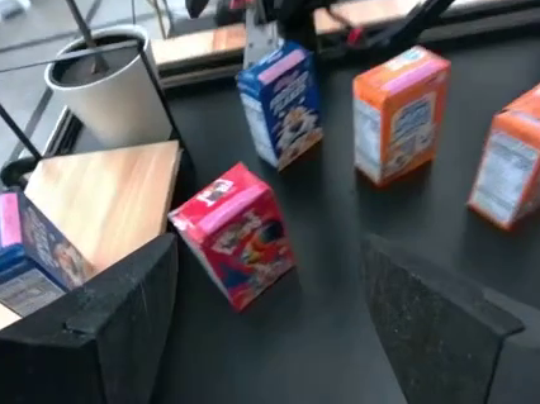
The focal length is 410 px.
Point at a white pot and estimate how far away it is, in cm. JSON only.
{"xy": [117, 105], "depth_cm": 47.6}
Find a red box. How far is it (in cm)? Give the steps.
Location: (230, 226)
Opposite edges: (203, 263), (277, 209)
Apparent size = √((277 - 203)² + (263 - 209)²) = 92 px
Actual size ≈ 7.3 cm
Depth = focal length · actual size / apparent size = 410 · 7.3 / 92 = 32.5 cm
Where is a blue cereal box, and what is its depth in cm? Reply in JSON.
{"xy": [276, 81], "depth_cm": 40.7}
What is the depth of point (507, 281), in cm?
34.2
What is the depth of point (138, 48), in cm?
47.6
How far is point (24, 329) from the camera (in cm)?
5.9
